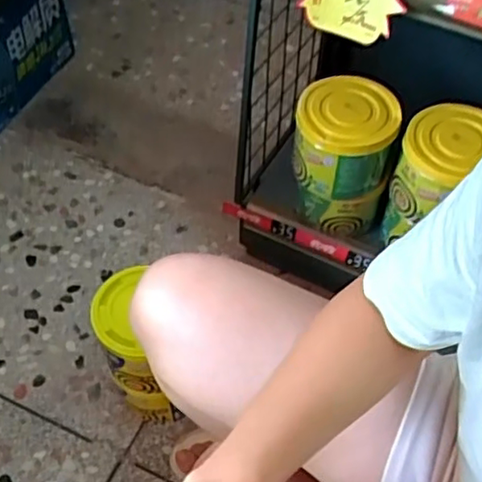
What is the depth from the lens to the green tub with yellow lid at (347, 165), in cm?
92.7
